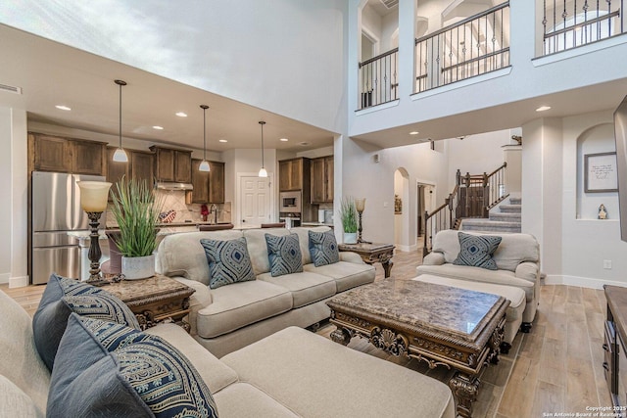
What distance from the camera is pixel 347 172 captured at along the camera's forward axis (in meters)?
5.45

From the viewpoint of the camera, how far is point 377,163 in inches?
248

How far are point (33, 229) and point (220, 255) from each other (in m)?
3.81

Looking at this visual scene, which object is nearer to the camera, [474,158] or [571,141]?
[571,141]

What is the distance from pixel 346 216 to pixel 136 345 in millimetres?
3465

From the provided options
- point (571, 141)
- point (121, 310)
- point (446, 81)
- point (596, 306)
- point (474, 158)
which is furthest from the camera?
point (474, 158)

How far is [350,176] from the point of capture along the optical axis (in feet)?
18.1

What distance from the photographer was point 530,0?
3.68 m

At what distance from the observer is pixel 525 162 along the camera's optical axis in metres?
4.69

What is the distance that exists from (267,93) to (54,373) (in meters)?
3.98

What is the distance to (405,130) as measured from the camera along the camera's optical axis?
16.7 feet

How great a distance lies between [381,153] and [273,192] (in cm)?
276

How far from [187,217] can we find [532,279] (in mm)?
6547

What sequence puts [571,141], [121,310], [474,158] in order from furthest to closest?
1. [474,158]
2. [571,141]
3. [121,310]

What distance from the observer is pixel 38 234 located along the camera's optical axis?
14.1 ft

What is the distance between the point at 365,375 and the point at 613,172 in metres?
5.19

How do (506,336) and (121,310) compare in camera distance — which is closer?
(121,310)

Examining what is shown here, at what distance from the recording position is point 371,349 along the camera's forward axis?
233 centimetres

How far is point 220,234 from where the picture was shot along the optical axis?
2.72m

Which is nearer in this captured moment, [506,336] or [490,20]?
[506,336]

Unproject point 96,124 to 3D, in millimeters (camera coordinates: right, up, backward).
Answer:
(-3797, 1474, -4996)

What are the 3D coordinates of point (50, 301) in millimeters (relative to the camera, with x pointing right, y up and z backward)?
(-949, -336, -1030)

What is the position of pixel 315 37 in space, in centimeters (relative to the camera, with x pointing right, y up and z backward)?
(4, 288, -480)
